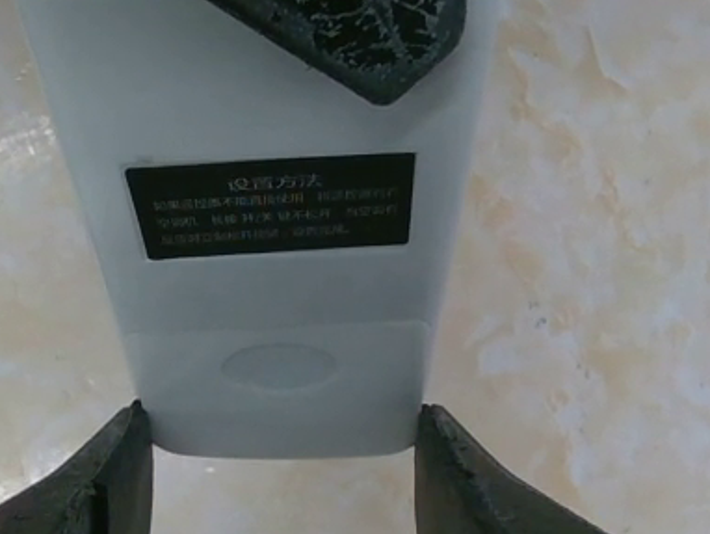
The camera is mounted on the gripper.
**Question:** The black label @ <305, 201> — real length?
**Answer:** The estimated length of the black label @ <305, 201> is 3.6cm.

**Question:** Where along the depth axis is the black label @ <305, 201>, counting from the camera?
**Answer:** The estimated depth of the black label @ <305, 201> from the camera is 10.5cm.

